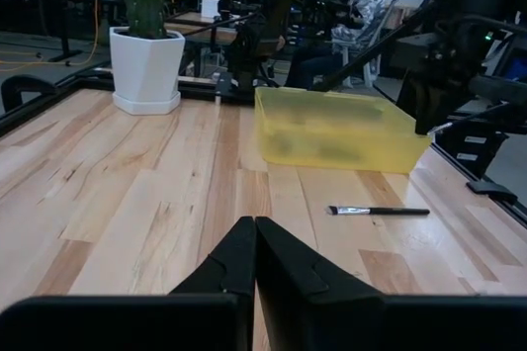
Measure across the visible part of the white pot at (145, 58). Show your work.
Real size ≈ 13.3 cm
Edges: (147, 40), (147, 114)
Size in the image = 114 - 40 = 74 px
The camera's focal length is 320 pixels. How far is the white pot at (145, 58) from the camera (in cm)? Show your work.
Distance = focal length * real size / size in the image = 320 * 13.3 / 74 = 57.5 cm
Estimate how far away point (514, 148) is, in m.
2.879
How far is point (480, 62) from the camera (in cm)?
37.2
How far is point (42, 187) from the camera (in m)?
0.382
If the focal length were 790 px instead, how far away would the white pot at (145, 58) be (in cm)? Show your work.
Distance = focal length * real size / size in the image = 790 * 13.3 / 74 = 142.0 cm
